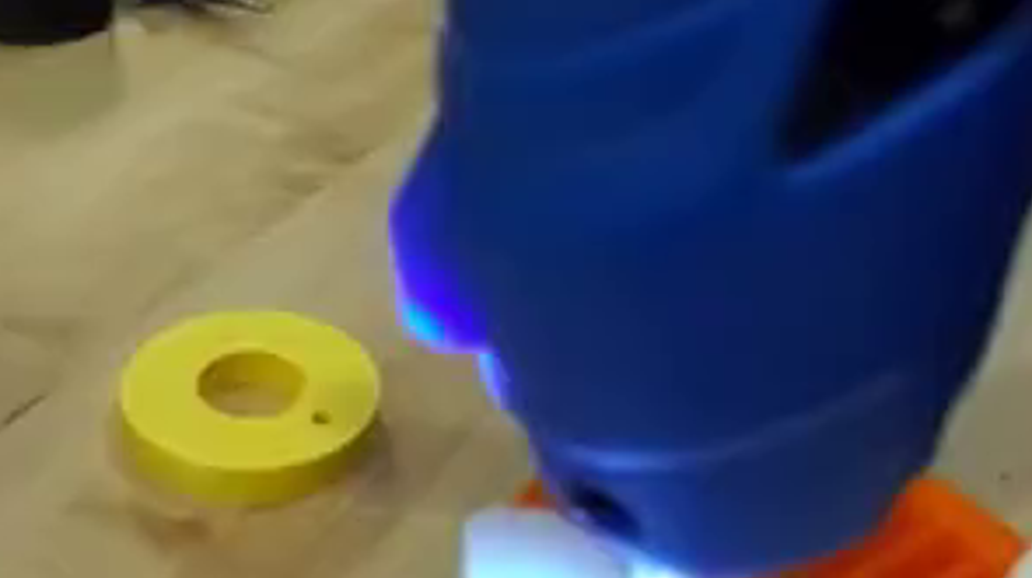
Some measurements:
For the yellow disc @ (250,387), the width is 84 mm.
